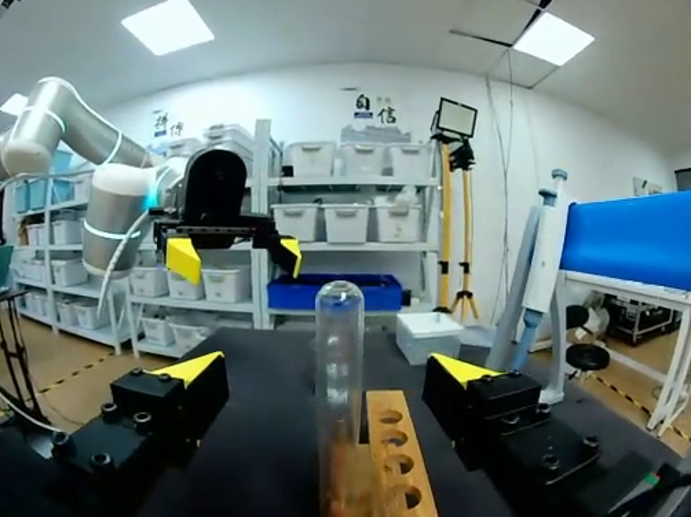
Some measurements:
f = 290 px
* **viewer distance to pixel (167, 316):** 6.4ft
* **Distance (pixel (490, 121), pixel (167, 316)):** 10.9ft
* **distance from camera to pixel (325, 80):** 7.4ft
